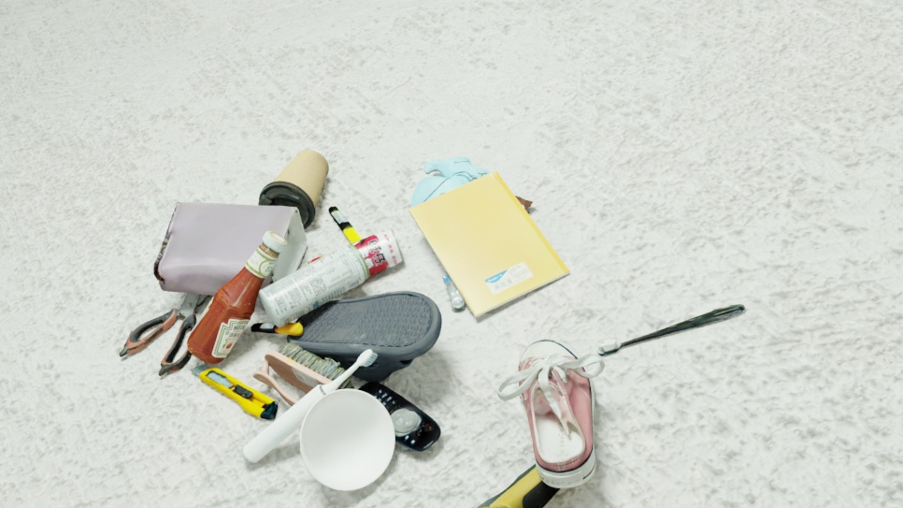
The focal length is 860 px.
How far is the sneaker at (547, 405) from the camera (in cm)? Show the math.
Edge pixels: (551, 340), (551, 487)
Real size parallel to the image plane ~ 16.4 cm
Size in the image = 487 - 340 = 147 px
Depth = focal length * real size / size in the image = 860 * 16.4 / 147 = 95.9 cm
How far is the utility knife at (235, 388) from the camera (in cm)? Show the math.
Edge pixels: (194, 368), (276, 415)
Real size parallel to the image plane ~ 13.0 cm
Size in the image = sqrt((276 - 194)**2 + (415 - 368)**2) = 95 px
Depth = focal length * real size / size in the image = 860 * 13.0 / 95 = 117.7 cm
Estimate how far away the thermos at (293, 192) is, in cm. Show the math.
Edge pixels: (314, 150), (286, 206)
Real size parallel to the image plane ~ 10.0 cm
Size in the image = sqrt((314 - 286)**2 + (206 - 150)**2) = 63 px
Depth = focal length * real size / size in the image = 860 * 10.0 / 63 = 136.5 cm
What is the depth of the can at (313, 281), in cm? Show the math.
Edge pixels: (265, 311), (363, 259)
Real size parallel to the image plane ~ 15.3 cm
Size in the image = sqrt((363 - 265)**2 + (311 - 259)**2) = 111 px
Depth = focal length * real size / size in the image = 860 * 15.3 / 111 = 118.5 cm
